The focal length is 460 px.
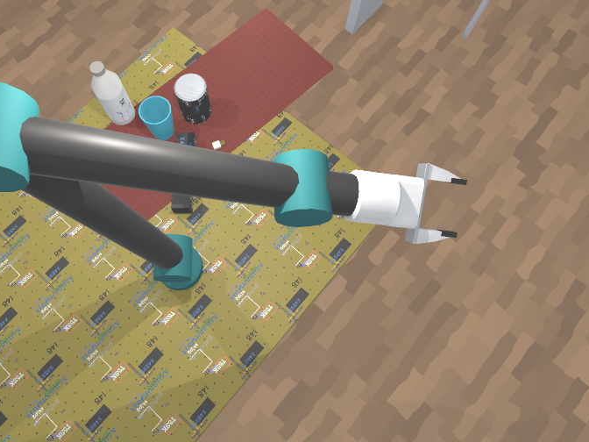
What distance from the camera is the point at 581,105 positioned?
2.248 metres

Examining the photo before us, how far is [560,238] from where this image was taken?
6.678 feet

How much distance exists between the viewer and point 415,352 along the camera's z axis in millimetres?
1848

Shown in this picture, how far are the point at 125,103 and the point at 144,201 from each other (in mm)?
234

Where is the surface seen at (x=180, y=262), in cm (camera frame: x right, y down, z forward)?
(-22.4, 8.2, 89.1)

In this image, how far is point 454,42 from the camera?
7.624ft

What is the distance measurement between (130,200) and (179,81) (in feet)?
0.978

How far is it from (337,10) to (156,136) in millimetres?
1623

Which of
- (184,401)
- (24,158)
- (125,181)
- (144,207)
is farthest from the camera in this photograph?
(144,207)

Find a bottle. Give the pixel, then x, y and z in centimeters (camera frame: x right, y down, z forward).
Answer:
(111, 94), at (-40.6, -28.2, 99.2)

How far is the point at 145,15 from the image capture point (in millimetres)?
2279

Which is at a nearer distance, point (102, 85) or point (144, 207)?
point (102, 85)

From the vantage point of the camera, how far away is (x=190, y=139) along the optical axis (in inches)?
41.96

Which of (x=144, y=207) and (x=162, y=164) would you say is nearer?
(x=162, y=164)

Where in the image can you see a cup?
(156, 114)

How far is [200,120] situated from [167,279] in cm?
41.2

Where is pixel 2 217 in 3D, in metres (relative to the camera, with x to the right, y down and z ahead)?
(-0.681, -0.007, 1.018)

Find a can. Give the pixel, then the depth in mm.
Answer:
[193, 98], 1020 mm

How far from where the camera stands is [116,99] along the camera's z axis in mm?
1014

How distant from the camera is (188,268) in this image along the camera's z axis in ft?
2.958
